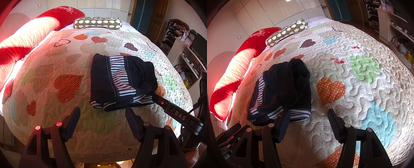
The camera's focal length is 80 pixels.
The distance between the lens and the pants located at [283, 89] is 0.131 meters.
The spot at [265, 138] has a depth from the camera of 0.054 meters.
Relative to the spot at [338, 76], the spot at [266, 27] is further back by 1.267 meters.
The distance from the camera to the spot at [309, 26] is 0.584 meters.
